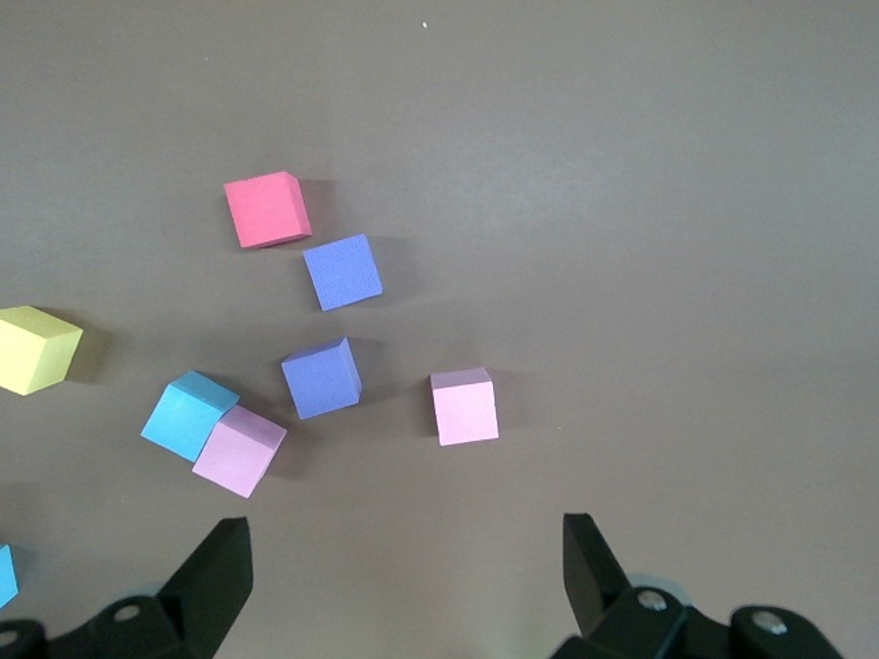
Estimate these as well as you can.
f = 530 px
<question>How far is the purple blocks from my fingertips (cm)? Tell me briefly.</question>
<answer>37.4 centimeters from the fingertips.</answer>
